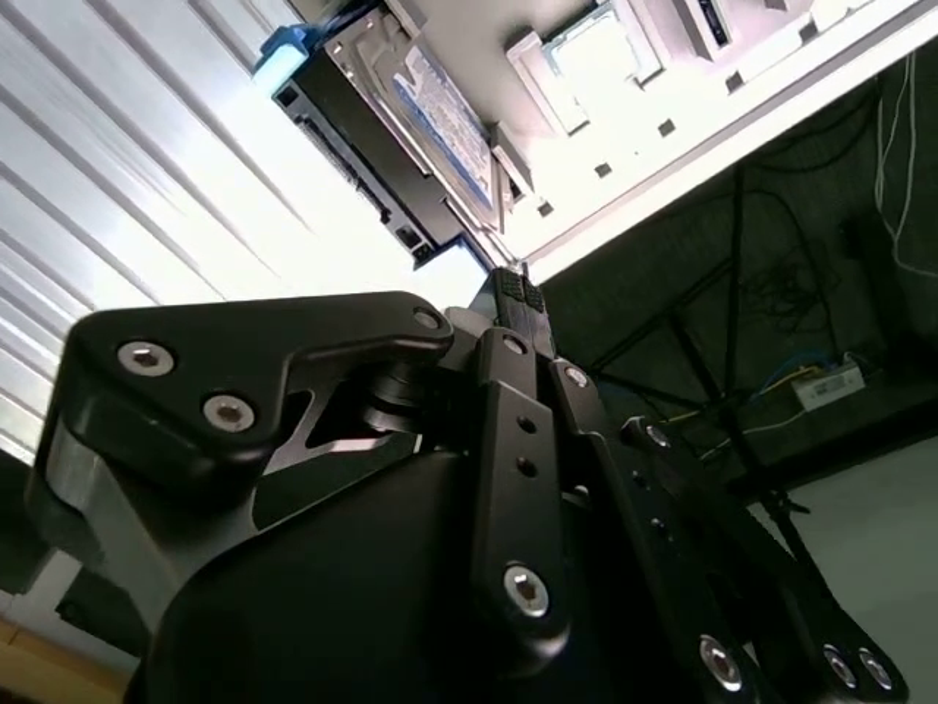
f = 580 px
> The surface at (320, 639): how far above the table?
11.9 inches
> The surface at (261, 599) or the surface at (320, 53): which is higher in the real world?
the surface at (261, 599)
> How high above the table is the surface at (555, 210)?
0.0 inches
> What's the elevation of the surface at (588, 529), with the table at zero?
10.8 inches
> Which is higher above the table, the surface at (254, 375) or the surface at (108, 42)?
the surface at (254, 375)
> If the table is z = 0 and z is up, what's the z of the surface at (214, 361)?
10.6 inches
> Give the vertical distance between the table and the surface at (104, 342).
10.8 inches
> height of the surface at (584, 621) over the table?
11.5 inches
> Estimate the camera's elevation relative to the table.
13.1 inches
